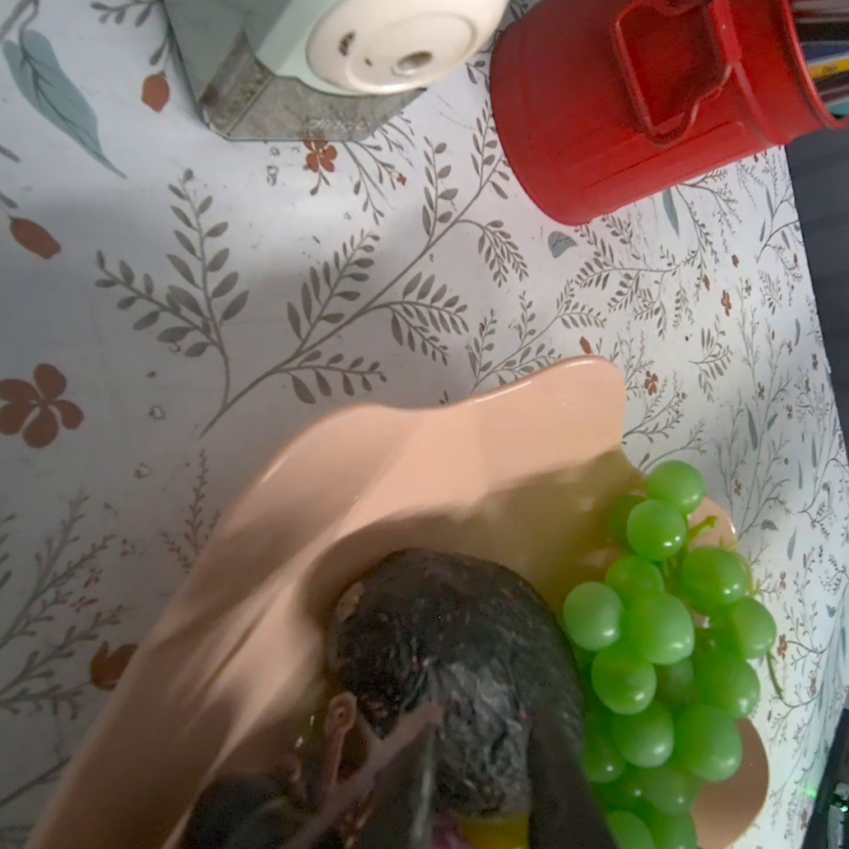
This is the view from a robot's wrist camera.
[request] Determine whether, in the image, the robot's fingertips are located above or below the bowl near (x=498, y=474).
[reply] below
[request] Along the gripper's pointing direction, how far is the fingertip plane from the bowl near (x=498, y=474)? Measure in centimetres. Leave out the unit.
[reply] 8.9
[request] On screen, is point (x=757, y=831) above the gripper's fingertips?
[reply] no
